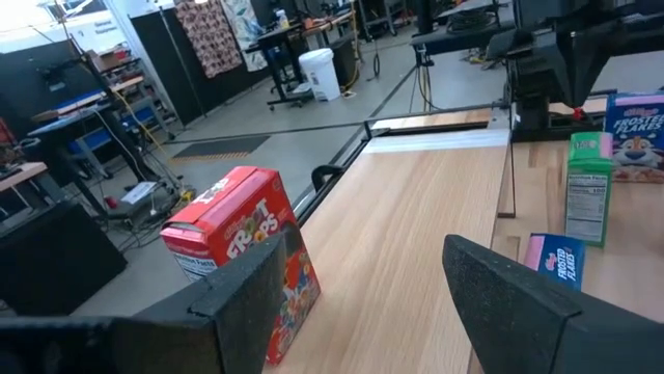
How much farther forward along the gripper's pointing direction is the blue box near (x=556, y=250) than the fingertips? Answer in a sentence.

Ignoring sideways offset, the blue box near (x=556, y=250) is ahead of the fingertips along the gripper's axis by 146 mm.

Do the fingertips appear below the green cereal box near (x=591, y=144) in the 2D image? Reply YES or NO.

YES.

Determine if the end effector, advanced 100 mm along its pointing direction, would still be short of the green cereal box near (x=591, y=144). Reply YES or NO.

YES

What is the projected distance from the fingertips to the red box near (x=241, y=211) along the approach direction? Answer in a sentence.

The along-axis distance from the fingertips to the red box near (x=241, y=211) works out to 88 mm.

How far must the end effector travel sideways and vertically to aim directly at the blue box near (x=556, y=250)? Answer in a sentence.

In the wrist camera view, aligning the jaws with the blue box near (x=556, y=250) takes a move of 172 mm to the right and 86 mm down.

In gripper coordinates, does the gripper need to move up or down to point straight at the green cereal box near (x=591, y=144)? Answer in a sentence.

To aim directly at the green cereal box near (x=591, y=144), the end effector must shift, in its own frame, down.

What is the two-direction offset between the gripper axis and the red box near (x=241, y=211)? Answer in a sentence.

To center the red box near (x=241, y=211) on the tool axis, the gripper moves 66 mm to the left and 25 mm down.

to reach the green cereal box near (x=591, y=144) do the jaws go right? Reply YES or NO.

YES

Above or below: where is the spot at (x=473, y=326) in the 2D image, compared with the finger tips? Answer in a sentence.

The spot at (x=473, y=326) appears below the finger tips in the 2D image.

